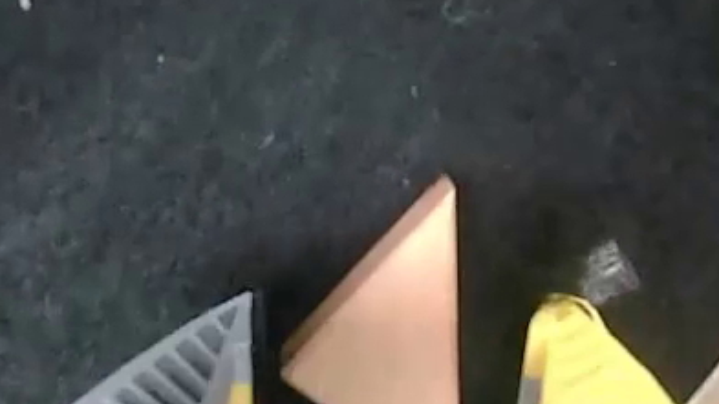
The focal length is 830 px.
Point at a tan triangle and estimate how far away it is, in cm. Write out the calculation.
Location: (390, 359)
Edge pixels: (285, 343), (459, 339)
Apparent size = sqrt((459 - 285)^2 + (343 - 339)^2) = 174 px
Actual size ≈ 2.5 cm
Distance from the camera = focal length * actual size / apparent size = 830 * 2.5 / 174 = 11.9 cm
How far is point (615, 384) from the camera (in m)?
0.103
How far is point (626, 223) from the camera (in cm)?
11.8
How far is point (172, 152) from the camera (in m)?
0.110
